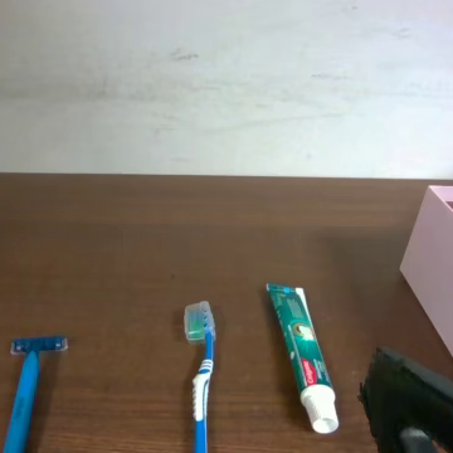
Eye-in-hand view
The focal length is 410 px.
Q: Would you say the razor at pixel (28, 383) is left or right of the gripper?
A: Left.
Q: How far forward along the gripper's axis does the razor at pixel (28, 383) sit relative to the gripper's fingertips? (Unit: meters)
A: 0.132 meters.
